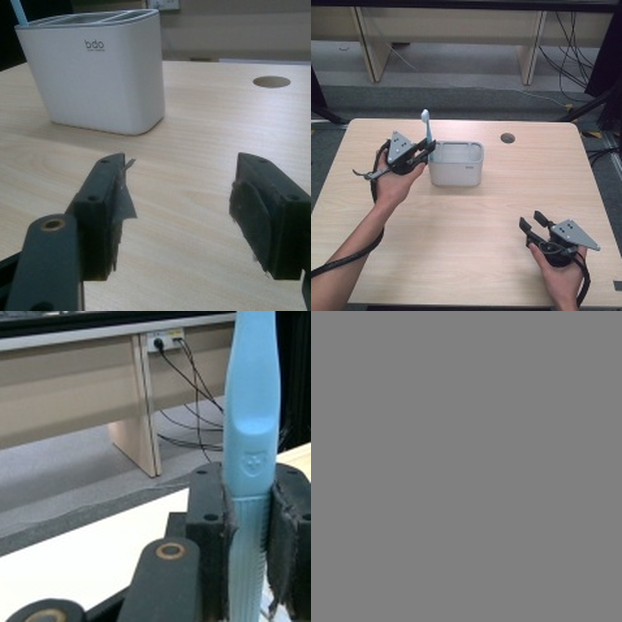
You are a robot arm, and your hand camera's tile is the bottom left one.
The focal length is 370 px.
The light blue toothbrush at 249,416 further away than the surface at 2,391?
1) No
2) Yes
1
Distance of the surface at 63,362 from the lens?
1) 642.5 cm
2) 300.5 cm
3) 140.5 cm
3
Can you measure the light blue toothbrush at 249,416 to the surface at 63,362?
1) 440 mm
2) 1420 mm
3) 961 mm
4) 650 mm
2
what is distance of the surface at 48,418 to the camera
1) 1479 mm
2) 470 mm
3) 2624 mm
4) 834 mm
1
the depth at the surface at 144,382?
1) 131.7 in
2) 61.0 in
2
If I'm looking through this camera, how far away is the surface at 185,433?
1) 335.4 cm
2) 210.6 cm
2
